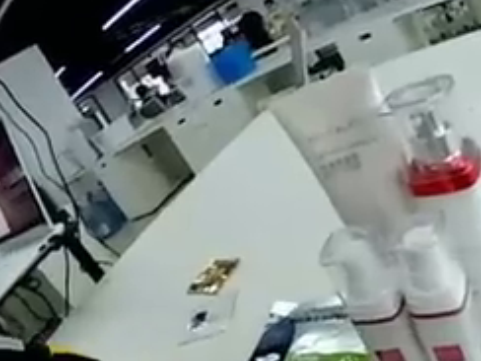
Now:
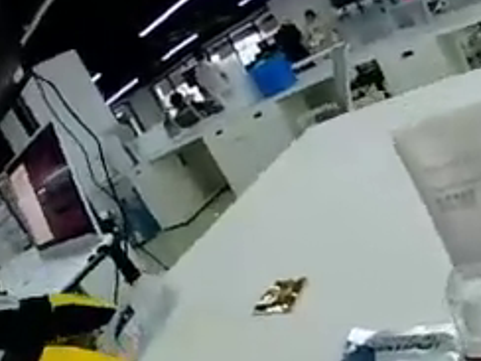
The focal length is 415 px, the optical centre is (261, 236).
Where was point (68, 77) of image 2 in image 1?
[21, 74]
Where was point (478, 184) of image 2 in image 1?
[361, 148]
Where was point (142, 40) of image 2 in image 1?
[105, 33]
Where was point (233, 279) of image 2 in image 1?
[172, 262]
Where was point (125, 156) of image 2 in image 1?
[89, 150]
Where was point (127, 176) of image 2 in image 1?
[92, 169]
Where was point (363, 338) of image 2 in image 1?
[287, 310]
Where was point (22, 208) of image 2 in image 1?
out of view
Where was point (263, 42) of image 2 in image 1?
[226, 30]
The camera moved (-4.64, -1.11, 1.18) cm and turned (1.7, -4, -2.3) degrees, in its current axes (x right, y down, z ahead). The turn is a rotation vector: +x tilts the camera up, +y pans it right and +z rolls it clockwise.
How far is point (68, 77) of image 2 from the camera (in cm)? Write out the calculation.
Match in image 1: (21, 74)
Lens distortion: too large to triangulate
Depth by eye ≈ 421.7 cm
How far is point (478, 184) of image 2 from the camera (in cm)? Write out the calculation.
Match in image 1: (361, 148)
Lens distortion: too large to triangulate
Depth by eye ≈ 19.7 cm
